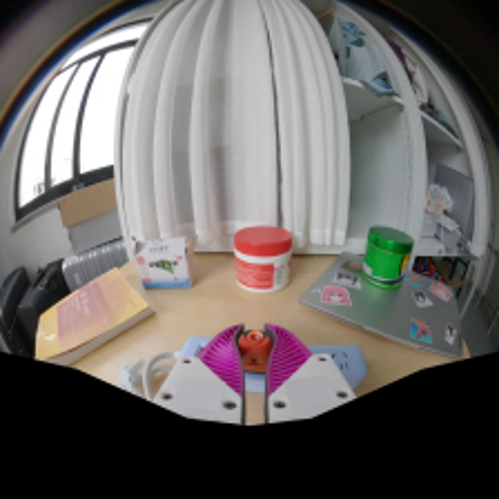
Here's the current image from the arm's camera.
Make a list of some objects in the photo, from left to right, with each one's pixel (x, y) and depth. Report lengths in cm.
1. cardboard box: [161, 263], 31.4 cm
2. red and white jar: [263, 252], 28.7 cm
3. blue power strip: [350, 361], 14.7 cm
4. green jar: [388, 250], 25.0 cm

